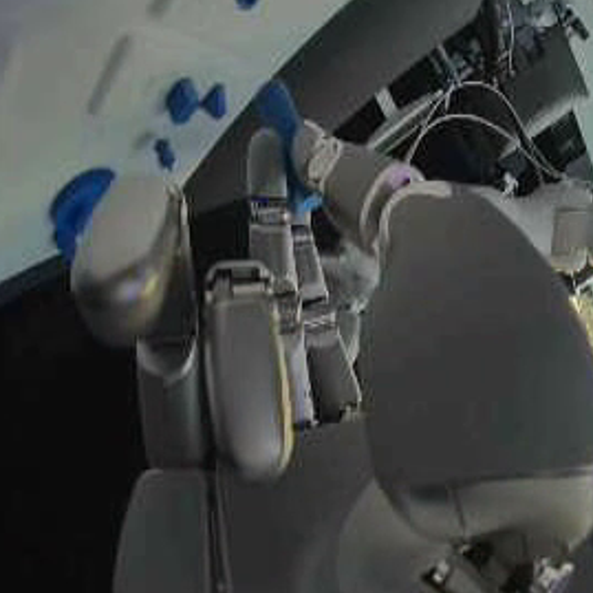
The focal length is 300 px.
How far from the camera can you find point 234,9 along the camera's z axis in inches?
6.07

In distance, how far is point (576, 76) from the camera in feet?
2.806

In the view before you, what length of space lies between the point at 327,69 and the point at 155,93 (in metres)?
0.256

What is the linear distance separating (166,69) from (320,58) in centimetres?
21.4

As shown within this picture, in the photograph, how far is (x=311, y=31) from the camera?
0.235 meters

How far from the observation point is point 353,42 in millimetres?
317

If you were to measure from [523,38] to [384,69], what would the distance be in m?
1.356

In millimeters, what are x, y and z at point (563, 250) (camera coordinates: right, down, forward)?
(393, -45, 321)

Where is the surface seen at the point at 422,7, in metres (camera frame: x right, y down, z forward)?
(0.163, -0.328, 0.311)

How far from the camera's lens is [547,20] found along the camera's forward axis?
2.810 ft

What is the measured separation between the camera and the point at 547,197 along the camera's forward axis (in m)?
0.323

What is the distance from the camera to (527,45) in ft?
3.275

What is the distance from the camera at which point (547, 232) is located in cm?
32.4

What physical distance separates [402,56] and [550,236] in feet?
1.255

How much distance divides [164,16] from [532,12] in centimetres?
170.2

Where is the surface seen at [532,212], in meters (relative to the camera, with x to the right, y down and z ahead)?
(0.324, -0.087, 0.317)

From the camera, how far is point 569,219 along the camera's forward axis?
31.0 centimetres
